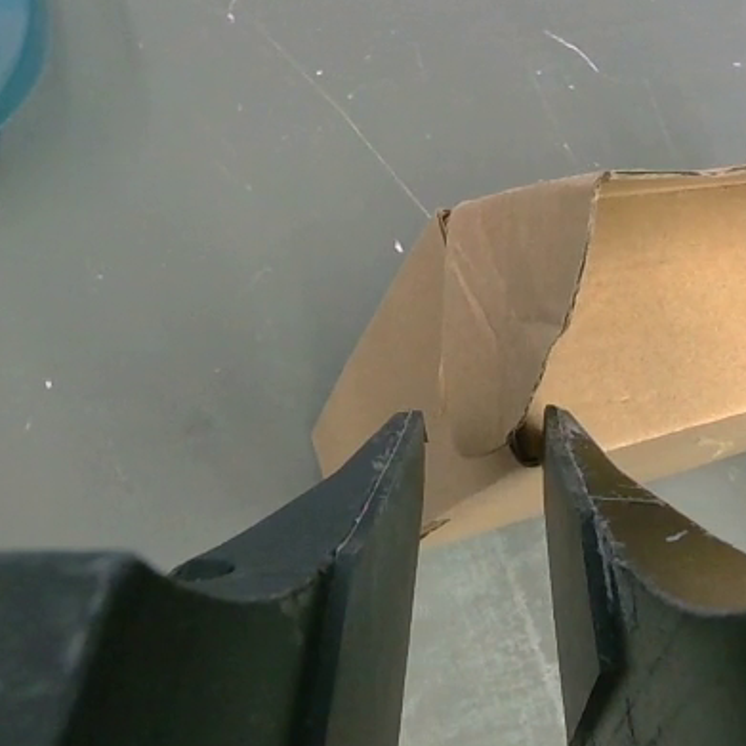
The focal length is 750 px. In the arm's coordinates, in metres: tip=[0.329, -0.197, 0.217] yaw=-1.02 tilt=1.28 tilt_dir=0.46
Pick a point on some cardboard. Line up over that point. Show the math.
Cardboard: pixel (714, 313)
Going straight down, the gripper lands at: (438, 465)
Error right in the image ≈ 0.062 m
Error up in the image ≈ 0.037 m
Image right, in the arm's axes = (cos(yaw), sin(yaw)) = (cos(-1.02), sin(-1.02)) = (0.523, -0.852)
Image up, in the arm's axes = (-sin(yaw), cos(yaw)) = (0.852, 0.523)
Move = error right × image right + error up × image up = 0.062 × (0.523, -0.852) + 0.037 × (0.852, 0.523) = (0.064, -0.033) m
New position = tip + move = (0.329, -0.197) + (0.064, -0.033) = (0.393, -0.230) m
Distance to move = √(0.064² + (-0.033)²) = 0.072 m
Lined up before the move (within 0.02 m)? 0.072 ≥ 0.02, so no
